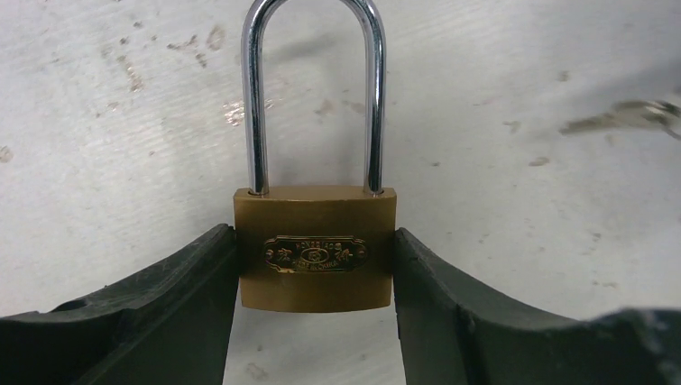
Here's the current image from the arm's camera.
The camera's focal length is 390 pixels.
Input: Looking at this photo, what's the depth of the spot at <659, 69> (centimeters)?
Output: 20.9
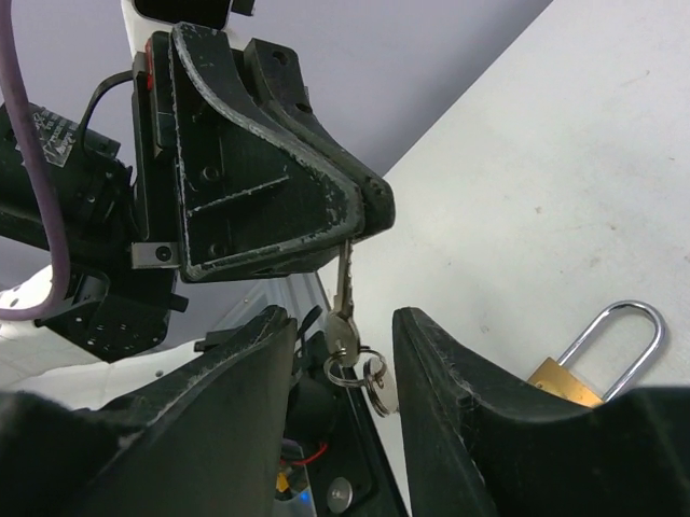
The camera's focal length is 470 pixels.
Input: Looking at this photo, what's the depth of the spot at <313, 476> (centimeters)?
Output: 45.3
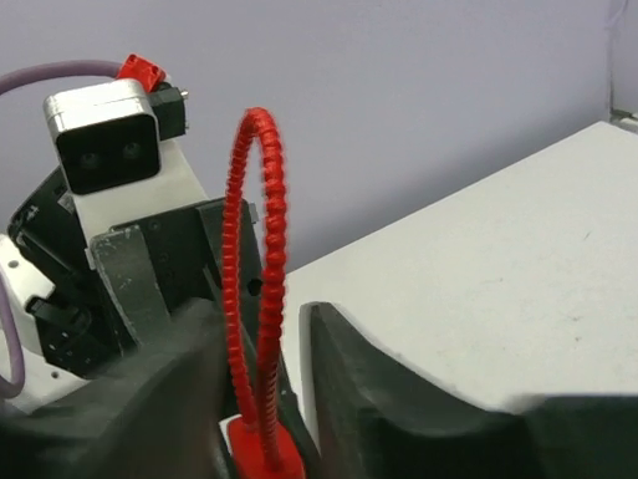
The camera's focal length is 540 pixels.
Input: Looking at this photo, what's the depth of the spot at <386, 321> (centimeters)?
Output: 65.0
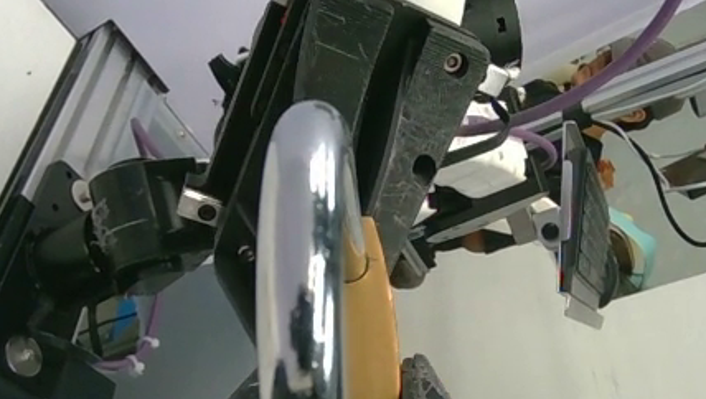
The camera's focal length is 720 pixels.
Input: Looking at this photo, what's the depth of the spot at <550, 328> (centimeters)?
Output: 273.9
